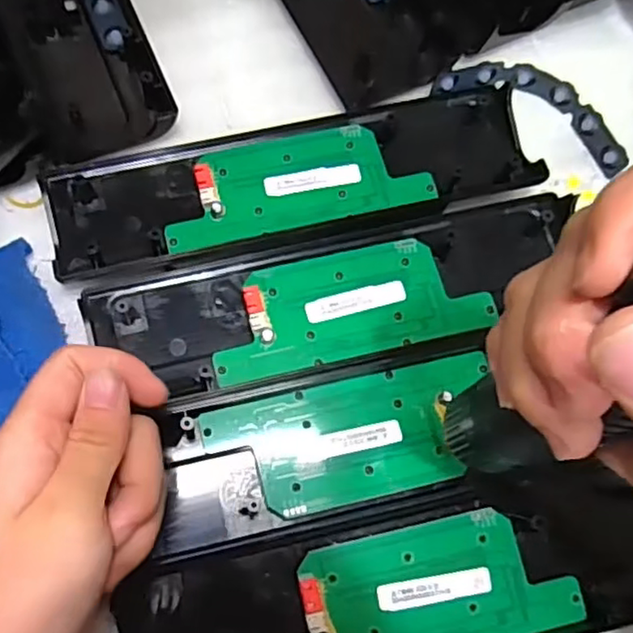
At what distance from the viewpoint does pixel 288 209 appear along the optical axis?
0.33m

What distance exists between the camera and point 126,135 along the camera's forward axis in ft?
1.11

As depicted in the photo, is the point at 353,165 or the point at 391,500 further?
the point at 353,165

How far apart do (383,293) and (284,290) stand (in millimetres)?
48

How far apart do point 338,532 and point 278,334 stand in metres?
0.09

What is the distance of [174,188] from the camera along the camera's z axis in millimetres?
332

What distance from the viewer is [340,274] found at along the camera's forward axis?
320 mm

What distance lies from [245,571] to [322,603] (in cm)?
3.5

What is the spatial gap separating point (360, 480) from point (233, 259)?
4.85 inches

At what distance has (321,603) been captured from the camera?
0.26 m

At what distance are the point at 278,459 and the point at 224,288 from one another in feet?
0.29

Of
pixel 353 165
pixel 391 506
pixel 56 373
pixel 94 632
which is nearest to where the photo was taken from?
pixel 56 373

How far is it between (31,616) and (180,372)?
13.3 cm

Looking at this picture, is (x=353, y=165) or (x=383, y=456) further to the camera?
(x=353, y=165)

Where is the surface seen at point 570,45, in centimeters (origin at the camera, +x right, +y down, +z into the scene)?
(14.0, -15.0, 39.2)

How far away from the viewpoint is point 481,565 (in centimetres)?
27.6

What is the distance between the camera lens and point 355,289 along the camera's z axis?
1.042 ft

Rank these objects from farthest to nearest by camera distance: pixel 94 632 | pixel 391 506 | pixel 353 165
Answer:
pixel 353 165, pixel 391 506, pixel 94 632

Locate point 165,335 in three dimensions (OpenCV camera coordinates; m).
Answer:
(-0.074, 0.010, 0.303)

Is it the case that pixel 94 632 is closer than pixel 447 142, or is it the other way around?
pixel 94 632

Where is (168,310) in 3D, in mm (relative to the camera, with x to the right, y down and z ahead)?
(-74, -2, 308)

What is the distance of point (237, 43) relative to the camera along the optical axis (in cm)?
36.7

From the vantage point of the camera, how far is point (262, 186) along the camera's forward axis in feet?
1.08
